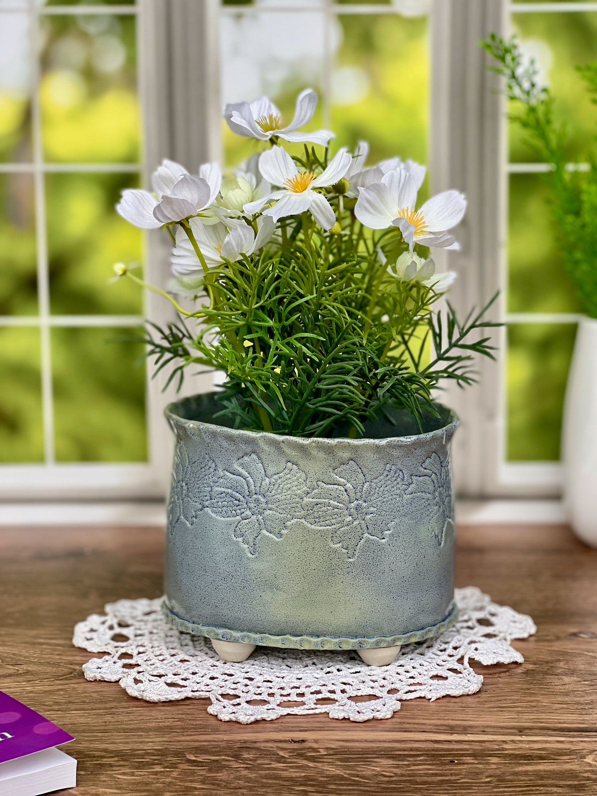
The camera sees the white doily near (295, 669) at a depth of 728 millimetres.
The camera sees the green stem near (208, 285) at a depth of 715 millimetres.
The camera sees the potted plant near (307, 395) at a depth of 703 millimetres.
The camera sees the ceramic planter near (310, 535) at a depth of 697 millimetres.
